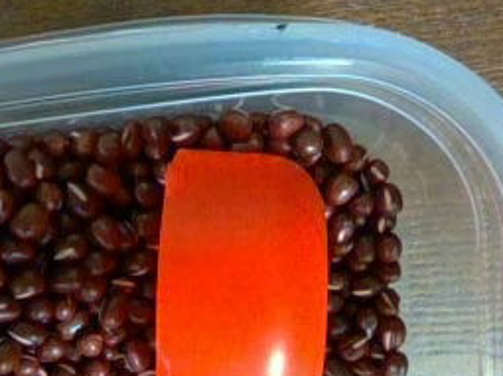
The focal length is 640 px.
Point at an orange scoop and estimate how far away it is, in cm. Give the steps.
Location: (241, 270)
Edges: (158, 317), (326, 323)
Size in pixels = sqrt((326 - 158)^2 + (323 - 317)^2) = 168 px
True size: about 3.0 cm
Depth = focal length * true size / size in pixels = 640 * 3.0 / 168 = 11.4 cm
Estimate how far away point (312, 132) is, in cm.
12.7
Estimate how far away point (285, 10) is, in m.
0.163
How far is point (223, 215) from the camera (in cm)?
11.4
